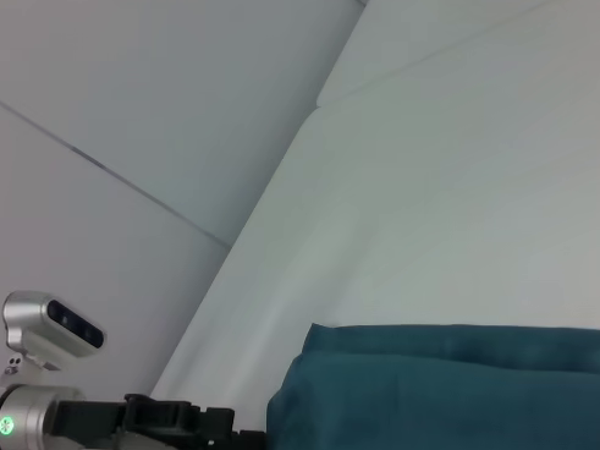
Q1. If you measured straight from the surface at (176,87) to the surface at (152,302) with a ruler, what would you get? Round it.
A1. 29 centimetres

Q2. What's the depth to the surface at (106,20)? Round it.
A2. 95 centimetres

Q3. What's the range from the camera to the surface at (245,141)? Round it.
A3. 103 centimetres

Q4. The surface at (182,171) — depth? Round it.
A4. 100 centimetres

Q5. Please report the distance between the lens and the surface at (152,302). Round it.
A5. 100 centimetres

